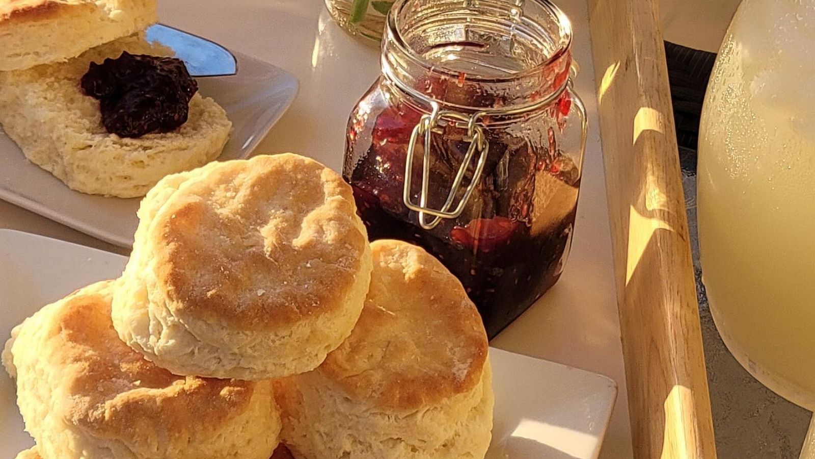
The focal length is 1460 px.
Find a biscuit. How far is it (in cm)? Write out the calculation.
Position in the image: (244, 269)
Edges: (115, 325), (359, 220)
Apparent size = √((359 - 115)² + (325 - 220)²) = 266 px
Physical size ≈ 6.7 cm
Depth = focal length × physical size / apparent size = 1460 × 6.7 / 266 = 36.8 cm
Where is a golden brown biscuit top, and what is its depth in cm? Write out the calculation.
Position in the image: (122, 377)
Edges: (24, 325), (218, 426)
Apparent size = √((218 - 24)² + (426 - 325)²) = 219 px
Physical size ≈ 5.5 cm
Depth = focal length × physical size / apparent size = 1460 × 5.5 / 219 = 36.7 cm
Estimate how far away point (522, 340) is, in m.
0.47
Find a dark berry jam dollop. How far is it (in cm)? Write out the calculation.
Position in the image: (140, 93)
Edges: (81, 87), (191, 97)
Apparent size = √((191 - 81)² + (97 - 87)²) = 110 px
Physical size ≈ 3.8 cm
Depth = focal length × physical size / apparent size = 1460 × 3.8 / 110 = 50.4 cm
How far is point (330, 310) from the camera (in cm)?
36.3
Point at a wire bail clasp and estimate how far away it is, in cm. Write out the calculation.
Position in the image: (456, 186)
Edges: (426, 229), (457, 112)
Apparent size = √((457 - 426)² + (229 - 112)²) = 121 px
Physical size ≈ 3.5 cm
Depth = focal length × physical size / apparent size = 1460 × 3.5 / 121 = 42.2 cm
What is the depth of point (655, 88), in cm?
50.5
